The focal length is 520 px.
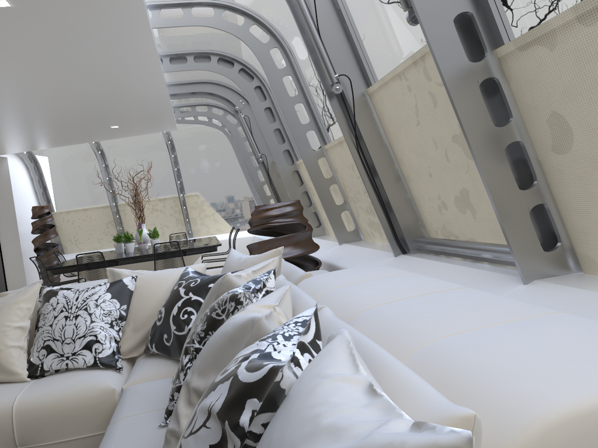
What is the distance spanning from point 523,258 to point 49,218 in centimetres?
1006

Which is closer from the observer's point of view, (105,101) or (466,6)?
(466,6)

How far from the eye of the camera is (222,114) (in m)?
10.2

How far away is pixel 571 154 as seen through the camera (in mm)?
2026

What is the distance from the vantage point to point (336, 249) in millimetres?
5152

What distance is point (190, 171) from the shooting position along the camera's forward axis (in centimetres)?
1147

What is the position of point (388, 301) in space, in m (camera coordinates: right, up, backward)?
(0.30, -0.26, -1.71)

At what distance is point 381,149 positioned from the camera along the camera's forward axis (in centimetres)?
366

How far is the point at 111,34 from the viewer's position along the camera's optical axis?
4596 mm

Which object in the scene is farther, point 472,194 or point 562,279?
point 472,194

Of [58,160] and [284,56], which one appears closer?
[284,56]

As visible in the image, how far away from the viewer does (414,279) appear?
6.57 ft

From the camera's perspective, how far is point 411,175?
3.52m

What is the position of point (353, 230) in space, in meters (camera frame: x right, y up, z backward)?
(0.56, -0.07, -5.31)

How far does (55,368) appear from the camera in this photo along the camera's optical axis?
2.67 metres

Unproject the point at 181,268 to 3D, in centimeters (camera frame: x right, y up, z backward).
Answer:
(-72, -27, -316)

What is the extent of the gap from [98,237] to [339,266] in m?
9.01

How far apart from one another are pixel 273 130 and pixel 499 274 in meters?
4.60

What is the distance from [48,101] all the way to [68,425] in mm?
5353

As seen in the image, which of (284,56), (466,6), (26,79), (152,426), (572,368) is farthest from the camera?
(26,79)

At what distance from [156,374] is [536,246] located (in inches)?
73.3

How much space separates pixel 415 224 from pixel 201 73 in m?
4.93

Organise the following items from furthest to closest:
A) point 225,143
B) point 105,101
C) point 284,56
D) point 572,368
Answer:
point 225,143 → point 105,101 → point 284,56 → point 572,368
